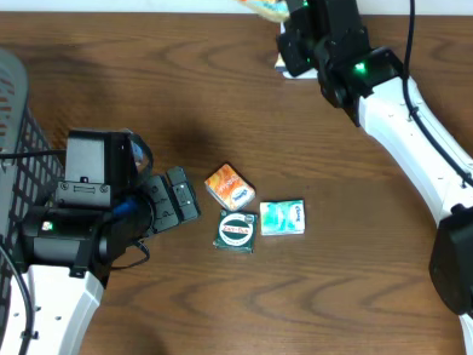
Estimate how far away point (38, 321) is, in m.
0.44
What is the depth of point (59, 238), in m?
0.47
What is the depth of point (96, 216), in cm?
48.8
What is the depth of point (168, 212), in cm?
64.8
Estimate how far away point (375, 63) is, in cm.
62.1
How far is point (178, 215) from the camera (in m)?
0.65
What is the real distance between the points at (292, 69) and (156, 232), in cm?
30.2
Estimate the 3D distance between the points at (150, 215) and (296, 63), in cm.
30.4
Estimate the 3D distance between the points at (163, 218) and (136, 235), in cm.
4.9
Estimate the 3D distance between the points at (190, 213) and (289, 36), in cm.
28.1
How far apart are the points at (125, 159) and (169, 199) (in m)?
0.10
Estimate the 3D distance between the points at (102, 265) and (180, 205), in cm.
18.2
